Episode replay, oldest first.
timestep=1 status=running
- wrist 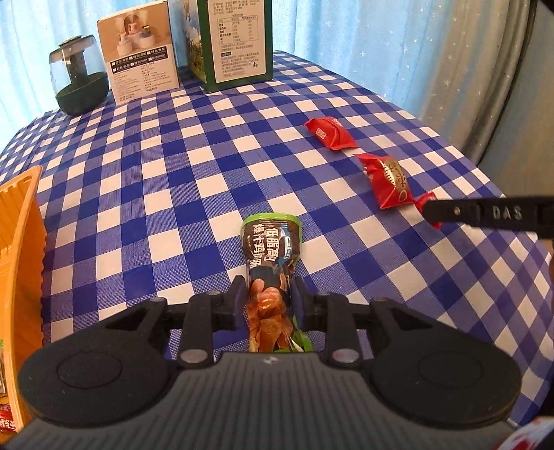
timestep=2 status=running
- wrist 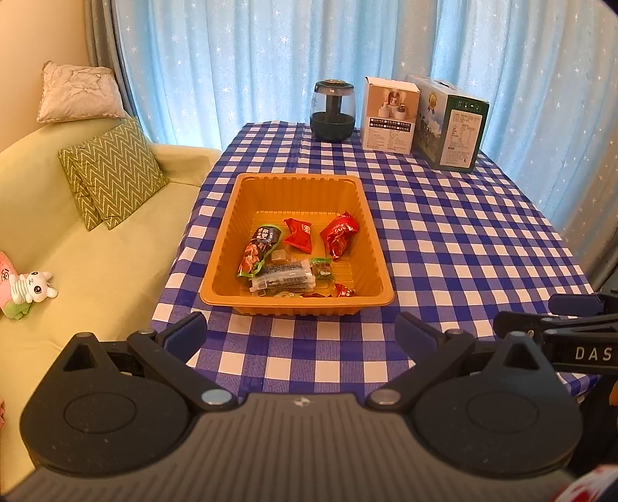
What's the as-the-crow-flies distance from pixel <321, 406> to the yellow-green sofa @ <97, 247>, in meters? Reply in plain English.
I'd say 1.185 meters.
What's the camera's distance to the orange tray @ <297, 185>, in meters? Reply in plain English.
The orange tray @ <297, 185> sits about 0.503 meters away.
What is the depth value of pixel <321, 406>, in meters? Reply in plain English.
The depth is 0.057 meters.
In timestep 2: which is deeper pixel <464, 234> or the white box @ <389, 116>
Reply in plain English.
The white box @ <389, 116> sits farther back.
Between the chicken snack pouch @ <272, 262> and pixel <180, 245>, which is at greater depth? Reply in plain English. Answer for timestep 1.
Pixel <180, 245> is farther.
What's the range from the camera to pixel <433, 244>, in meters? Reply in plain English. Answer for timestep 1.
0.207 meters.
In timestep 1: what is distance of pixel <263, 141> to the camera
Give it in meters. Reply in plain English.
Somewhere near 0.305 meters.
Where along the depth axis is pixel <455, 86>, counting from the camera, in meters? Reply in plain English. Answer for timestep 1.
About 0.781 meters.
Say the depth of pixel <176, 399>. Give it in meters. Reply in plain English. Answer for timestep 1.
Looks like 0.043 meters.
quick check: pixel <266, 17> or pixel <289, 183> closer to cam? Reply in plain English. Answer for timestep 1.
Pixel <289, 183> is closer.
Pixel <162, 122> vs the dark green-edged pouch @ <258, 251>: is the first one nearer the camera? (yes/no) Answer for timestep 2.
No.
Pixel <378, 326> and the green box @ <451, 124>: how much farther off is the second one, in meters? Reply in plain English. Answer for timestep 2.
Approximately 0.231 meters.
